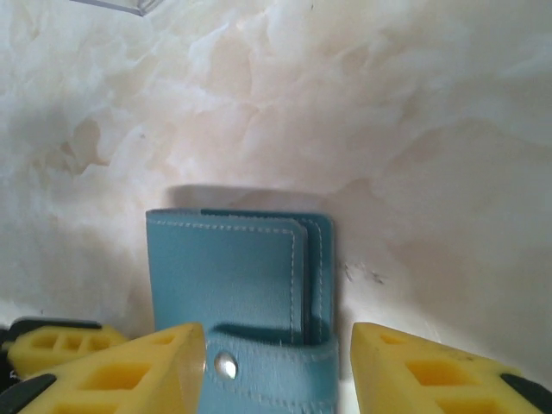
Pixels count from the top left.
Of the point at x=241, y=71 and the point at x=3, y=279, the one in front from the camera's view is the point at x=241, y=71.
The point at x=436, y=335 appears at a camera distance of 4.0 in.
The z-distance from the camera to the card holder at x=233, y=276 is 4.2 in.
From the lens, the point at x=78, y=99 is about 7.1 in away.
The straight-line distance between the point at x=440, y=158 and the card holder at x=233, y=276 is 2.8 in.
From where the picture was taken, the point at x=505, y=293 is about 3.6 in away.
